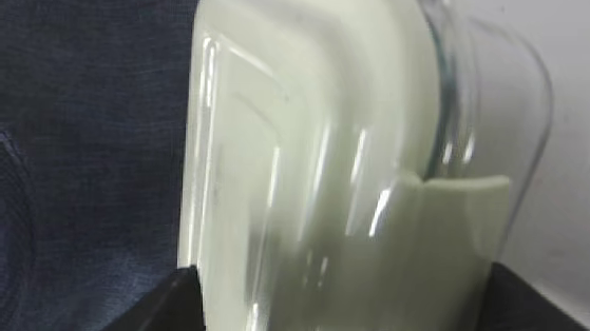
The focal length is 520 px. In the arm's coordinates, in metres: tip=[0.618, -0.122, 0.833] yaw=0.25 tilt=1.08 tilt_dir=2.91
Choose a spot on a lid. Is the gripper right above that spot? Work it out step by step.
Lid: pixel (318, 219)
Going straight down, the gripper lands at: (335, 297)
Gap right in the image ≈ 0.012 m (measured parallel to the ground, though from here the point appears left of the landing spot)
Gap up in the image ≈ 0.020 m
Image right, in the arm's axes = (cos(yaw), sin(yaw)) = (cos(0.25), sin(0.25)) = (0.969, 0.247)
Image up, in the arm's axes = (-sin(yaw), cos(yaw)) = (-0.247, 0.969)
Move = gap right × image right + gap up × image up = 0.012 × (0.969, 0.247) + 0.020 × (-0.247, 0.969) = (0.007, 0.022) m
Target = tip + move = (0.618, -0.122) + (0.007, 0.022) = (0.625, -0.100) m
Length of the move = √(0.007² + 0.022²) = 0.023 m
Lined up (within 0.02 m)? 0.023 ≥ 0.02, so no
